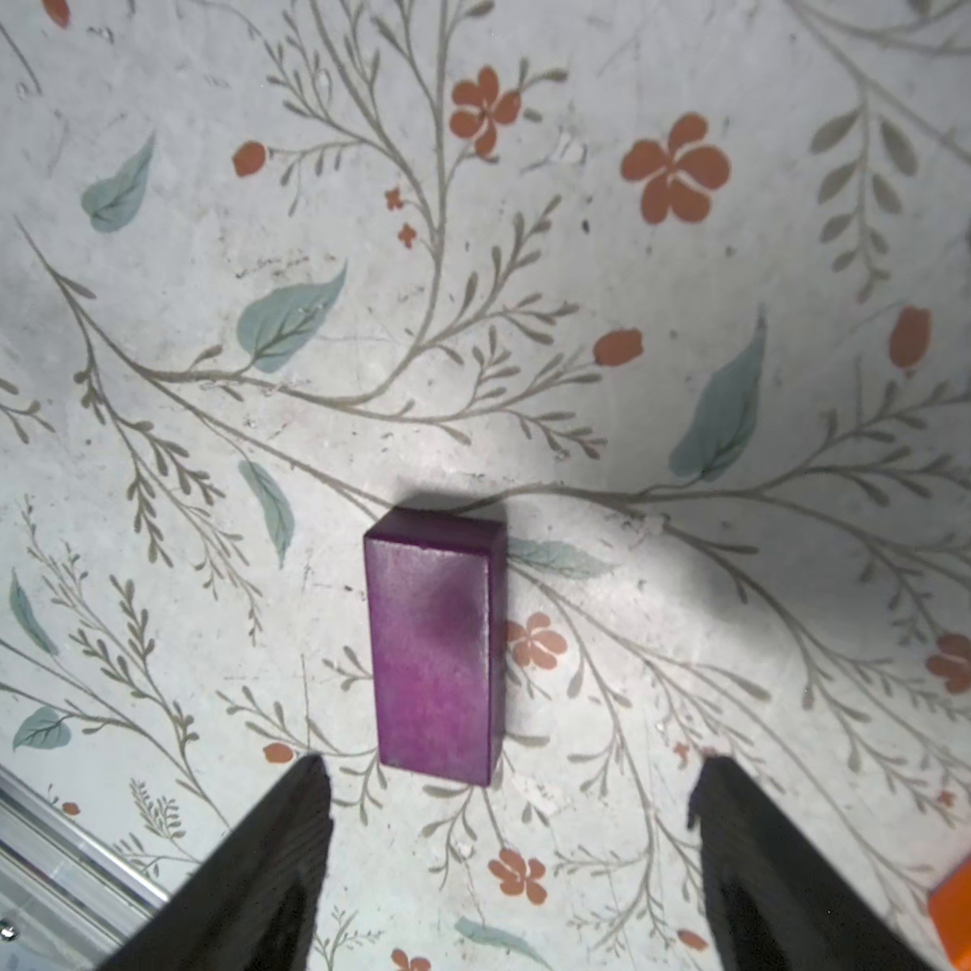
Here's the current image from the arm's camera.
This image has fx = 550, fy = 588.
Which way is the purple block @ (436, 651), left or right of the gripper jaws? Left.
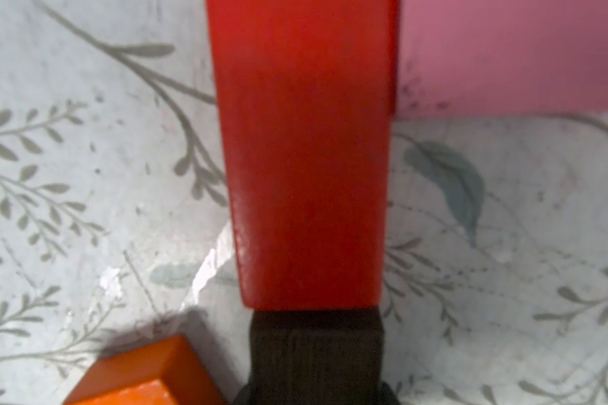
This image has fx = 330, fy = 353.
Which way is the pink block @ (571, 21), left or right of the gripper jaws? Right.
